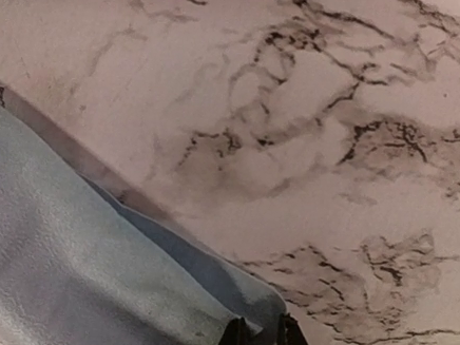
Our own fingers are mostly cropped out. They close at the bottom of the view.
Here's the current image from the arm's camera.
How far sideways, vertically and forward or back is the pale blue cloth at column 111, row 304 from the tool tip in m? Left: 0.040 meters / up: 0.015 meters / back: 0.003 meters
